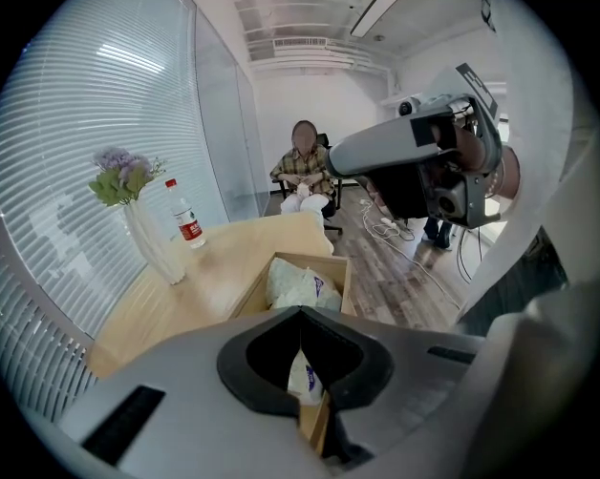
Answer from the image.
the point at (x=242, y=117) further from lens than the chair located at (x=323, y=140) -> yes
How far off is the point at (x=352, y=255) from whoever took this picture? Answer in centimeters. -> It's 138.8 centimeters away.
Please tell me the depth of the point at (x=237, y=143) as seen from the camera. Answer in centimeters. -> Depth: 132.4 centimeters.
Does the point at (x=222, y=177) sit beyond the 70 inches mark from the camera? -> no
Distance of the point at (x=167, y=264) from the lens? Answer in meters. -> I'd say 0.252 meters.
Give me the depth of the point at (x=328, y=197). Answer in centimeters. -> 126.9 centimeters.
